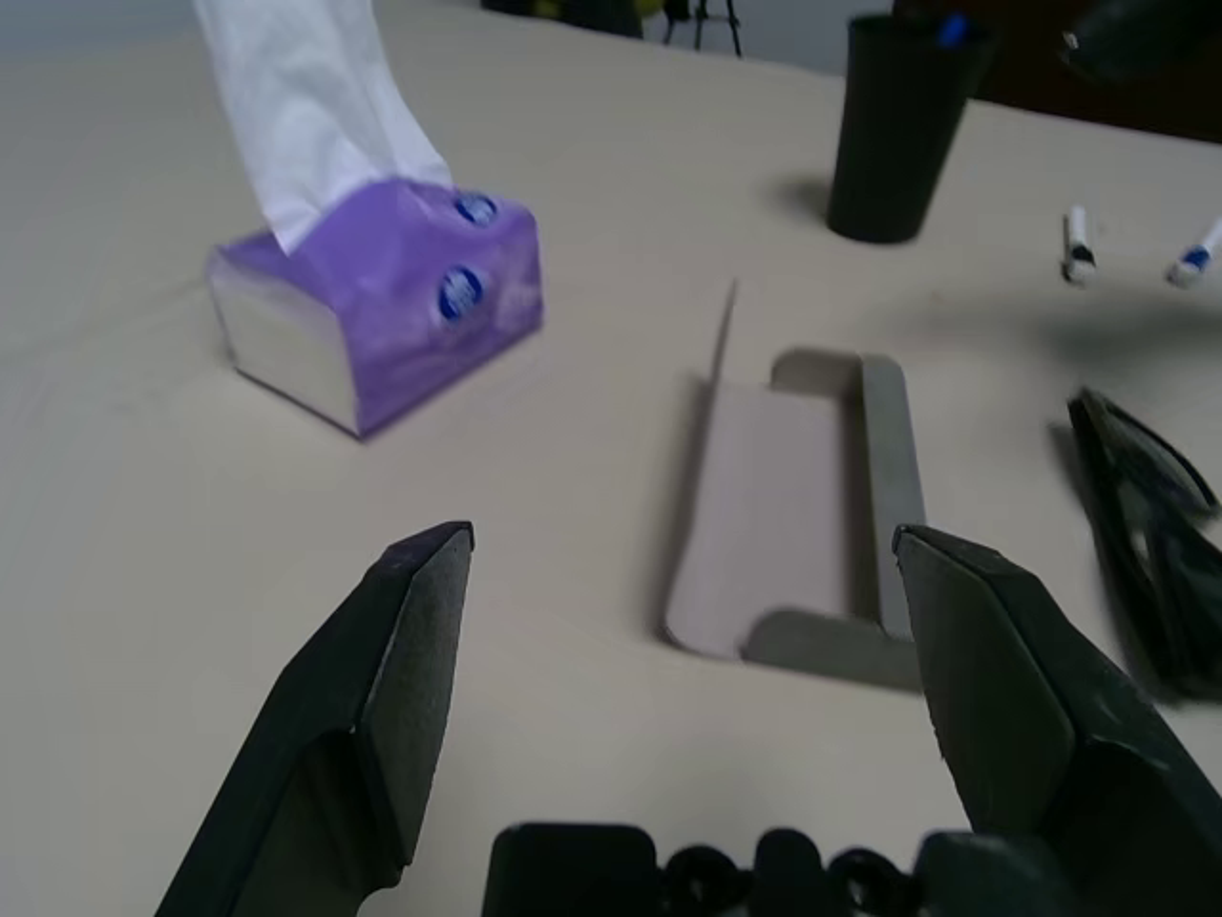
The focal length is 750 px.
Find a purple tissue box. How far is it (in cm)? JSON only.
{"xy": [409, 287], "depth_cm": 30.6}
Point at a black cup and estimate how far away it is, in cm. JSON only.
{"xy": [909, 86], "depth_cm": 40.5}
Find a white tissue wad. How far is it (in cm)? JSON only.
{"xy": [325, 128], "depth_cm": 30.6}
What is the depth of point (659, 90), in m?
0.74
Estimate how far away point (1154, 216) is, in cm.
51.6
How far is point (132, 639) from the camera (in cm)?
23.9
